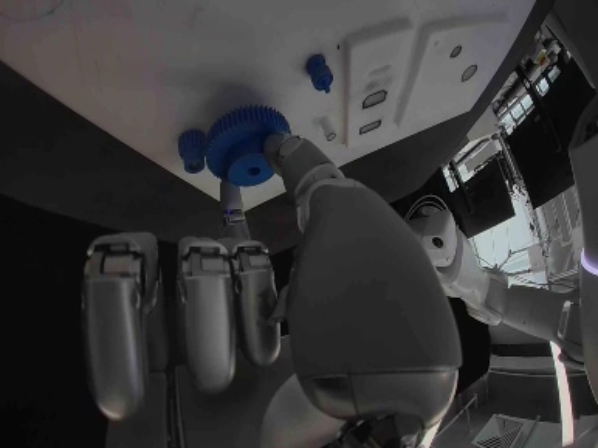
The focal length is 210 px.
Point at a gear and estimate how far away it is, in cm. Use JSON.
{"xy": [244, 140], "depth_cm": 13.6}
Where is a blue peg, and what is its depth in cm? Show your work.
Location: (318, 72)
Opposite edges: (311, 56), (327, 92)
Span in the image = sqrt((327 - 311)^2 + (92 - 56)^2) = 39 px
Actual span ≈ 2.2 cm
Distance from the camera = focal length * actual span / span in the image = 210 * 2.2 / 39 = 11.8 cm
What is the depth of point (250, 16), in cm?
8.6
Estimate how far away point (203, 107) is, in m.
0.126
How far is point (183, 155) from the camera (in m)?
0.138
